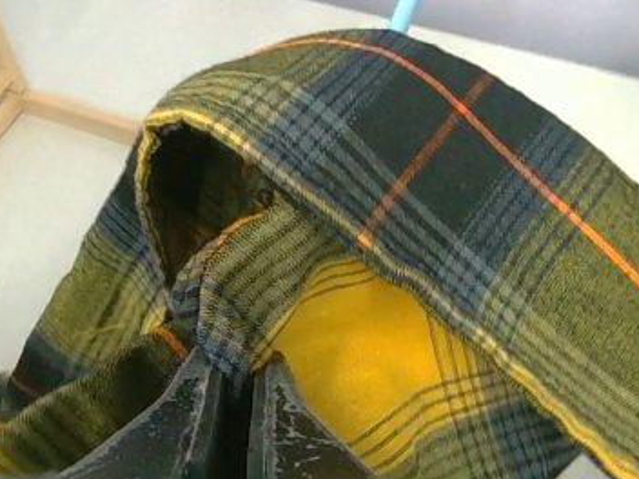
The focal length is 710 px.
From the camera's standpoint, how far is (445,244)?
12.7 cm

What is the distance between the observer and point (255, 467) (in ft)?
0.275

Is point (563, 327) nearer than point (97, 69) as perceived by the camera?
Yes

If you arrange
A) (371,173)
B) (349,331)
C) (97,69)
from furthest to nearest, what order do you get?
(97,69), (349,331), (371,173)

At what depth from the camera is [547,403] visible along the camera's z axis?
12.6 centimetres

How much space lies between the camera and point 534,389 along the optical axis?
4.97 inches

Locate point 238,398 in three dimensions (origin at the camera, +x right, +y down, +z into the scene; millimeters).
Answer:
(-13, 26, 115)

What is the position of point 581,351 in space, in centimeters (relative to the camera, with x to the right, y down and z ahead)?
(4.8, 2.1, 13.3)

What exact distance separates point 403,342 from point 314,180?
0.163 ft

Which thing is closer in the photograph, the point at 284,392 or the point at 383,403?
the point at 284,392

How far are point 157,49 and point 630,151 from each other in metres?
0.454

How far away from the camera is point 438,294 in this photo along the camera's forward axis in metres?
0.124

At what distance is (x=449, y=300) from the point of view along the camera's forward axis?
125 millimetres

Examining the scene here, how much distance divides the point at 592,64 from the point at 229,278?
2.290ft

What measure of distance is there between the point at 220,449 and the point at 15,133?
0.628m

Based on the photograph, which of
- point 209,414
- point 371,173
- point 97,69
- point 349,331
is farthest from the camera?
point 97,69

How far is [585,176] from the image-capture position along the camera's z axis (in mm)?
145

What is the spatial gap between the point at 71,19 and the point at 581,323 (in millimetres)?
723

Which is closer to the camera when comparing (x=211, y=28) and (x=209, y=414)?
(x=209, y=414)

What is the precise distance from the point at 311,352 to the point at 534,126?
0.208ft

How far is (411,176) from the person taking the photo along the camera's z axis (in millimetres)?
128

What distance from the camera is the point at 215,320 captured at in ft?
0.401

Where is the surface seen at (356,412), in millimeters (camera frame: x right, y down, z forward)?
(8, 37, 150)
